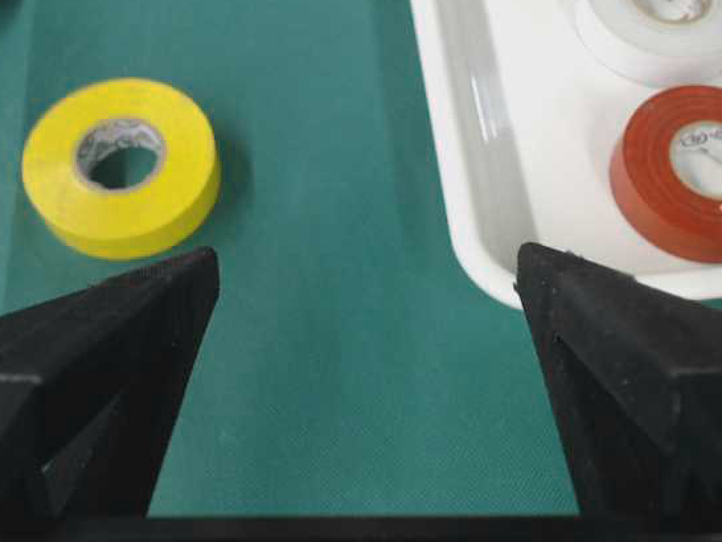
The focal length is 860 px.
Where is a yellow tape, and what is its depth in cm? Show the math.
Pixel: (138, 221)
Endpoints: (29, 193), (215, 146)
Size in the image = √((215 − 29)² + (193 − 146)²) = 192 px
Actual size ≈ 7.1 cm
Depth = focal length × actual size / size in the image = 860 × 7.1 / 192 = 31.8 cm
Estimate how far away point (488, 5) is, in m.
0.394
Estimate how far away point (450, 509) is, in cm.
29.3
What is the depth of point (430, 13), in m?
0.338
